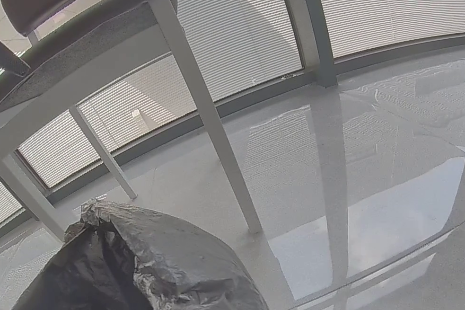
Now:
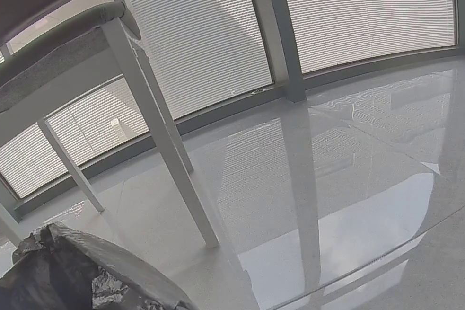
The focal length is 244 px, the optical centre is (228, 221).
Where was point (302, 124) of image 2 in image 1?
[333, 109]
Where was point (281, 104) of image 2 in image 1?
[311, 90]
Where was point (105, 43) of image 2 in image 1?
[152, 19]
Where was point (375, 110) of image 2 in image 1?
[406, 96]
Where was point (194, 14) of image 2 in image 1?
[219, 1]
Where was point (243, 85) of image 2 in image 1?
[264, 73]
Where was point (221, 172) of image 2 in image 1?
[254, 157]
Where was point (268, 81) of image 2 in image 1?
[297, 66]
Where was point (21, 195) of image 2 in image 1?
[50, 184]
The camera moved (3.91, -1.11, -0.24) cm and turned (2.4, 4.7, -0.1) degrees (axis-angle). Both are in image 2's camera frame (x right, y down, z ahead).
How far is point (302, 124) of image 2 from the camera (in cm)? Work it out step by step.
In image 1: (333, 109)
Lens distortion: too large to triangulate
Estimated depth ≈ 81.1 cm
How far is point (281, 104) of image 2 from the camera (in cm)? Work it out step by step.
In image 1: (311, 90)
Lens distortion: too large to triangulate
Estimated depth ≈ 100.9 cm
